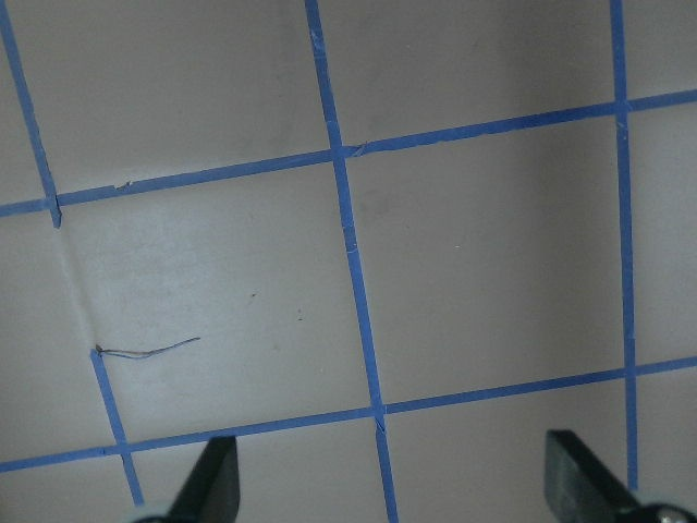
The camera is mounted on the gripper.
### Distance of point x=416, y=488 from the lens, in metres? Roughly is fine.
Approx. 0.50 m

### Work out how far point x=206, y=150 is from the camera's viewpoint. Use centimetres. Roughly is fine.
Approx. 42 cm

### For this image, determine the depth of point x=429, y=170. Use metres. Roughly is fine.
Approx. 0.43 m

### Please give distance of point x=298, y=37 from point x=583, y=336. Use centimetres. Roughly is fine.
Approx. 36 cm

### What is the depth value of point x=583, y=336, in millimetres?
Approx. 465 mm

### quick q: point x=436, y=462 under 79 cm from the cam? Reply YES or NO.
YES

